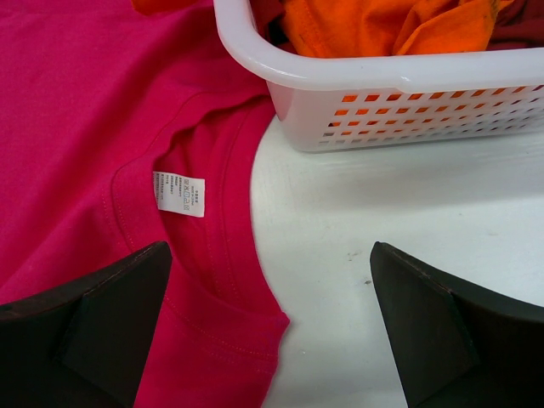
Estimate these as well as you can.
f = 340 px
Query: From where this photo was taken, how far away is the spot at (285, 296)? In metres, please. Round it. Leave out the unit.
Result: 0.19
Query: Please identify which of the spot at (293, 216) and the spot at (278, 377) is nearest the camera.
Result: spot at (278, 377)
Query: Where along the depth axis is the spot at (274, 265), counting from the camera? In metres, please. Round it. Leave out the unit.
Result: 0.19
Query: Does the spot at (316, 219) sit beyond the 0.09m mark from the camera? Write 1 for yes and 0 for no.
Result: 1
